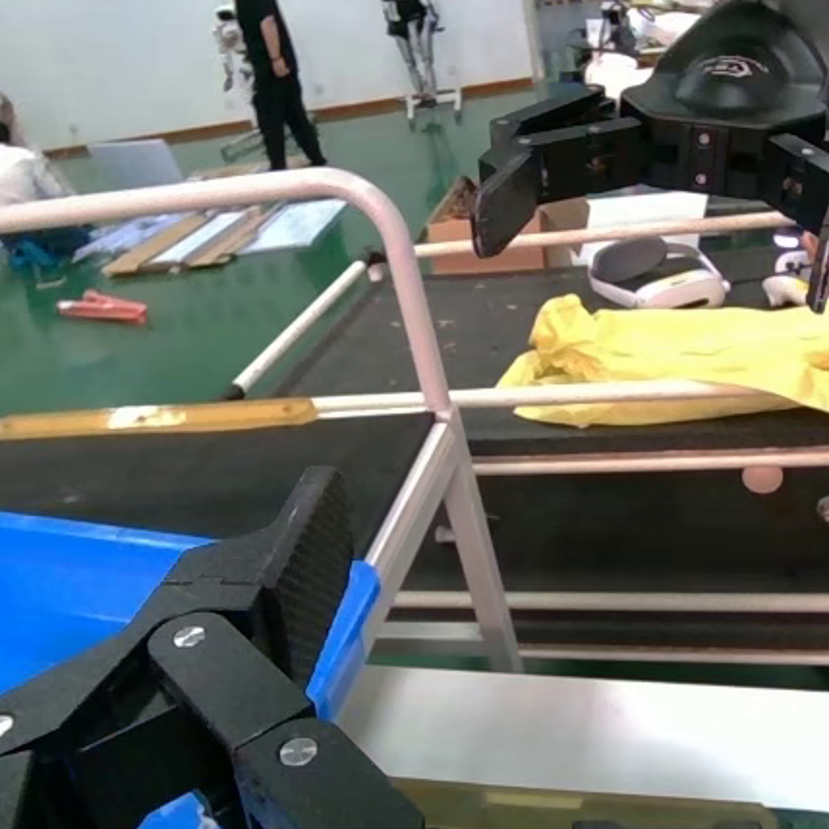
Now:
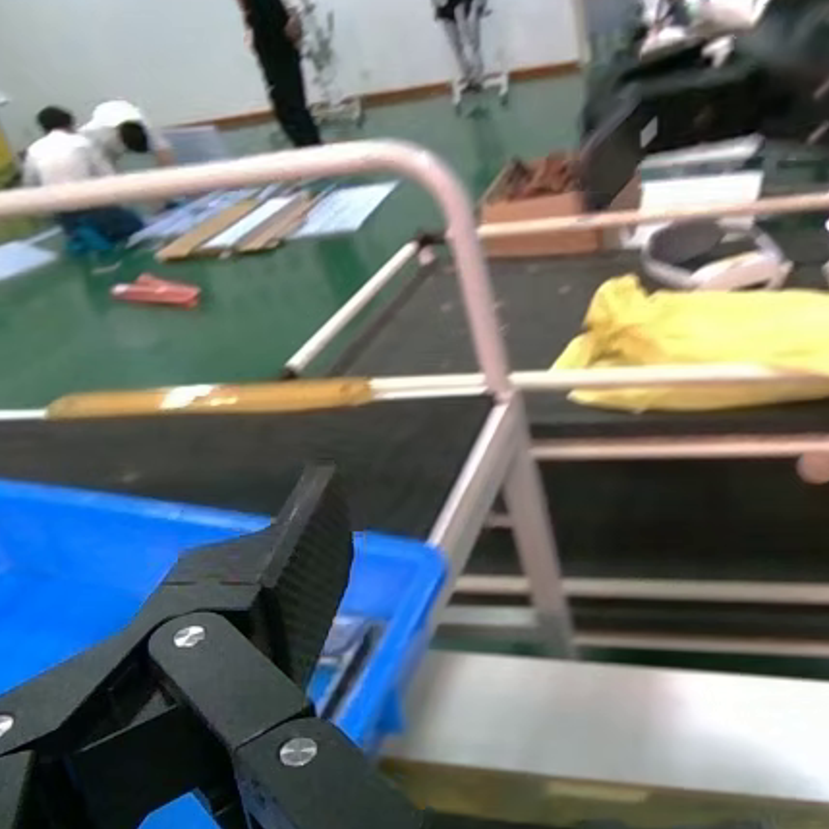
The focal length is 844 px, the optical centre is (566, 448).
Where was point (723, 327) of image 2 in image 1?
[663, 345]
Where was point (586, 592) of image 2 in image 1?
[531, 605]
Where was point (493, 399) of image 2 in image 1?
[433, 417]
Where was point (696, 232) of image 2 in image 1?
[640, 250]
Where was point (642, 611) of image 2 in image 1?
[590, 623]
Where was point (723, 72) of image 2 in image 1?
[615, 121]
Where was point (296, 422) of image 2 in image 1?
[238, 442]
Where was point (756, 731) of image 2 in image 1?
[690, 737]
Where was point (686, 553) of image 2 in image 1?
[634, 565]
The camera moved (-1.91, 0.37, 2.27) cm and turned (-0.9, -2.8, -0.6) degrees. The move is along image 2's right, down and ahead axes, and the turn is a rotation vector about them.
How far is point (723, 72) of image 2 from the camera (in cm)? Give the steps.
In image 1: (615, 121)
Lens distortion: small
With the camera's turn undone = (615, 121) rotated by (0.9, 2.8, 0.6) degrees = (661, 105)
Disparity in x = 661 - 723 = -62 px
Pixels from centre = 661 - 566 = 95 px
Depth = (focal length * move right - pixels from centre * move ahead) / disparity = (844 * (-1.91) - 95 * 2.27) / (-62) = (-1612.04 - 215.65) / (-62) = -1827.69 / (-62) = 29.5 cm
